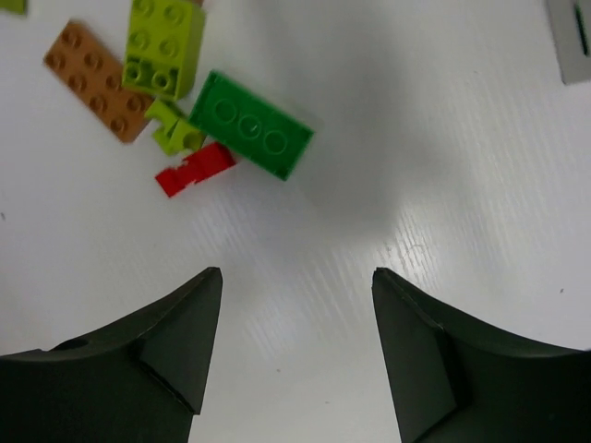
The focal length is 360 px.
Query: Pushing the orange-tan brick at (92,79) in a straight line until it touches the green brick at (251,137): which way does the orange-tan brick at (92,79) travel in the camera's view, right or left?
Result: Right.
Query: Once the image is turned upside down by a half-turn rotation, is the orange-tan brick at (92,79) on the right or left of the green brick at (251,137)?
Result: Right.
